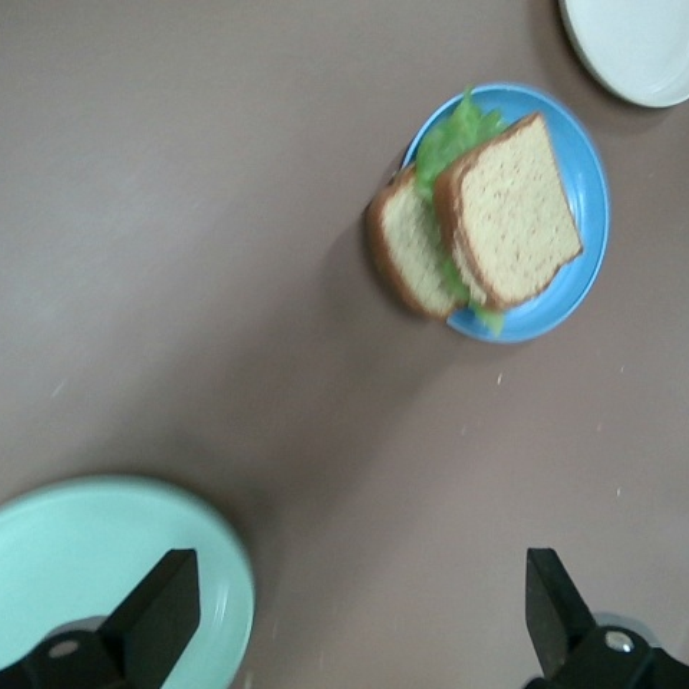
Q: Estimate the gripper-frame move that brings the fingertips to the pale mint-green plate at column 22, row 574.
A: left 9.0in, then down 3.8in, then forward 6.9in
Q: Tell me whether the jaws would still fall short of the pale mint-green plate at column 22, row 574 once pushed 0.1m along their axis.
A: yes
